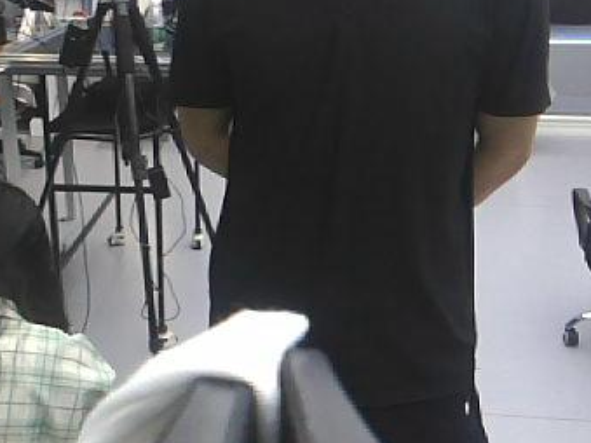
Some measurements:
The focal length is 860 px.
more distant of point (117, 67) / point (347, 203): Point (117, 67)
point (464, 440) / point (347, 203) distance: 0.41 metres
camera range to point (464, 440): 1.24 metres
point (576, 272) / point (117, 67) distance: 2.12 metres
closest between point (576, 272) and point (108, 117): Point (108, 117)
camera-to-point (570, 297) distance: 3.38 metres
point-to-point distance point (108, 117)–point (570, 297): 1.88 metres
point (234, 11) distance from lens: 1.01 metres
